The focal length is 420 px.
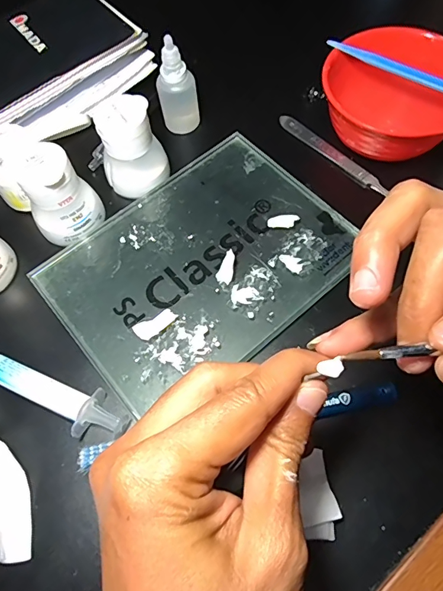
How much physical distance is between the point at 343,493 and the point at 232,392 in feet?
0.436

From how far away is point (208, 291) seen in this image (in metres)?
0.286

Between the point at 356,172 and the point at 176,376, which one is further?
the point at 356,172

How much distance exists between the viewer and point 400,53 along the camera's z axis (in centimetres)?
33.2

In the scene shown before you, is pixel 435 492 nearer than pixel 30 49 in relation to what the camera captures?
Yes

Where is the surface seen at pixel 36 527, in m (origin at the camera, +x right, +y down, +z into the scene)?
(-0.106, 0.133, 0.242)

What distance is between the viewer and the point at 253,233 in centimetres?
31.1

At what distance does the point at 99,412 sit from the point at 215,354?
3.11 inches

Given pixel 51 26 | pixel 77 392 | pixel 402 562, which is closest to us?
pixel 402 562

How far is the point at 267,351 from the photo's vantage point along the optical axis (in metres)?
0.278

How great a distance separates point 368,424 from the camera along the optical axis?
24.8 centimetres

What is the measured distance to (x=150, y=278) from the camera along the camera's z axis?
0.976 ft

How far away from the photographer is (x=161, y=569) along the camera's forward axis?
122 millimetres

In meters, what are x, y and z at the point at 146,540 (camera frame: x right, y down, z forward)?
(-0.022, 0.073, 0.125)

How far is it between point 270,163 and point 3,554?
0.311 metres

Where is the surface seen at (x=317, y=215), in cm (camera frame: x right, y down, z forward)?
(7.2, -6.0, 31.5)

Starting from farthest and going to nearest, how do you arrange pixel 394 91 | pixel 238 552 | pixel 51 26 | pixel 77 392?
pixel 51 26
pixel 394 91
pixel 77 392
pixel 238 552

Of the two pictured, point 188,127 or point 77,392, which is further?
point 188,127

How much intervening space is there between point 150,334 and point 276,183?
0.503 ft

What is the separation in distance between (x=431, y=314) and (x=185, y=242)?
0.193 meters

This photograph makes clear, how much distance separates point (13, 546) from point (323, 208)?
29.2cm

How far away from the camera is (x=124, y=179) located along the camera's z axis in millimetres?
330

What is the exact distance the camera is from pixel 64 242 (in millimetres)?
315
